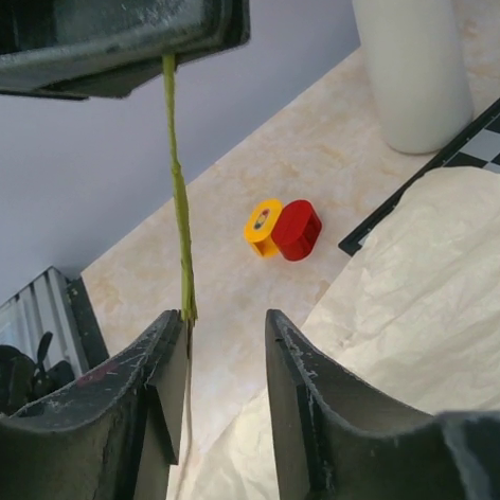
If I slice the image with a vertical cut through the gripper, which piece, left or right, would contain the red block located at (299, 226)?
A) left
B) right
B) right
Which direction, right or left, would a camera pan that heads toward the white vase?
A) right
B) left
A) right
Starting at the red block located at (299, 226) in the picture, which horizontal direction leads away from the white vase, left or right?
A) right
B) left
B) left
